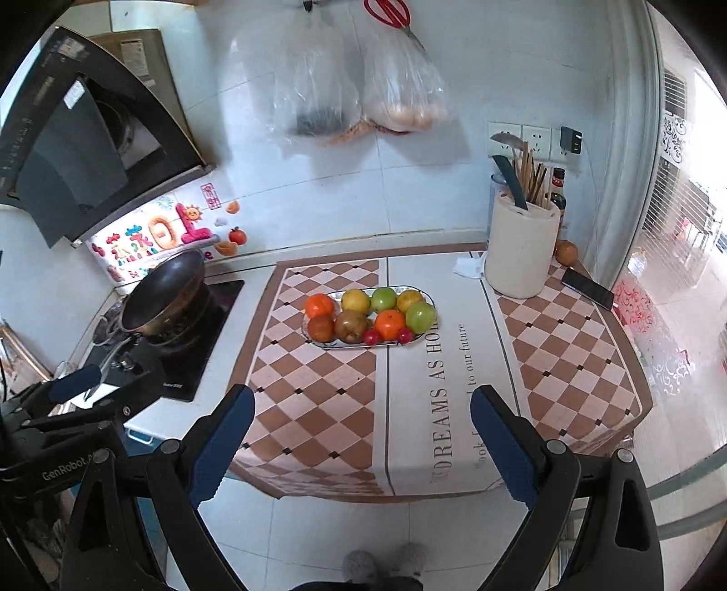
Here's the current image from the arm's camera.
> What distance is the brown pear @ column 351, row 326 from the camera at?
Roughly 20.1 in
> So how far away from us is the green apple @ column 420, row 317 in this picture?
Roughly 19.2 in
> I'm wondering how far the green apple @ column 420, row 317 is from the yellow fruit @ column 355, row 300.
Roughly 5.4 in
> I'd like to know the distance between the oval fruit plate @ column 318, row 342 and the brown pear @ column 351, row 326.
Roughly 3.3 in
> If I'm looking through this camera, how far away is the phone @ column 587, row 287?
Roughly 20.8 in
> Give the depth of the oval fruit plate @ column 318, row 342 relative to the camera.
Roughly 21.5 in
